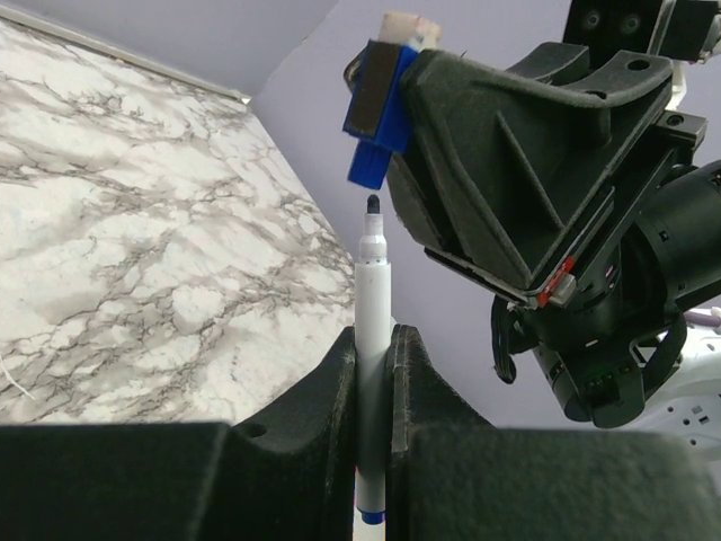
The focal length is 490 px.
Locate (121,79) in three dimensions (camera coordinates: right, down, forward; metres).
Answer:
(-0.306, -0.245, 0.653)

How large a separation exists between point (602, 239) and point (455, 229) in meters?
0.058

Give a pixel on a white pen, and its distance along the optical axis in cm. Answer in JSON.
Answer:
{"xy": [374, 289], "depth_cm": 11.6}

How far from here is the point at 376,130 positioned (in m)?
0.113

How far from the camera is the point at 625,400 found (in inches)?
10.29

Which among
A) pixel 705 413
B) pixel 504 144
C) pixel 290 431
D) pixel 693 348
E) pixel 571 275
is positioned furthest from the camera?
pixel 705 413

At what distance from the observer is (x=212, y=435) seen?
1.36 inches

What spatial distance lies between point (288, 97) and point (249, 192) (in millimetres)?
304

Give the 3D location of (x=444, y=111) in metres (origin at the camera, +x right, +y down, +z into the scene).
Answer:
(0.020, -0.038, 0.115)

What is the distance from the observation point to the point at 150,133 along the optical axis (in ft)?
2.062

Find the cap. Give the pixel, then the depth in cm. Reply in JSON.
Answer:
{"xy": [368, 124], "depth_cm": 11.3}

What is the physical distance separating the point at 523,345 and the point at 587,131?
147mm

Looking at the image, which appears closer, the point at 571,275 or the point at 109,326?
the point at 571,275

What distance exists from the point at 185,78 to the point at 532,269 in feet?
2.569

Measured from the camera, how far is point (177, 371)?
0.437 metres

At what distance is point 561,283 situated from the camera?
15.9 cm

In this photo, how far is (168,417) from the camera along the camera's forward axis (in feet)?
1.318

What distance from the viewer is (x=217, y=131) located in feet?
2.511

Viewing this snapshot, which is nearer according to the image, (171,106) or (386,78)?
(386,78)
